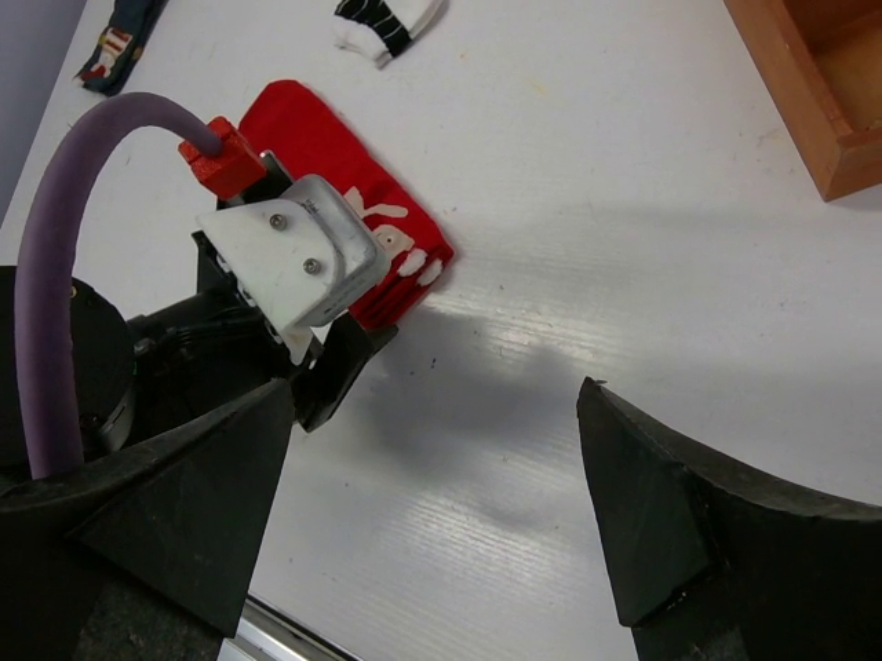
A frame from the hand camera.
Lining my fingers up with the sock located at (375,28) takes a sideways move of 2.3 in left.
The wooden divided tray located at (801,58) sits 9.0 in from the gripper's fingertips.
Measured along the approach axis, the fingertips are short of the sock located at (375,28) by 14.3 in.
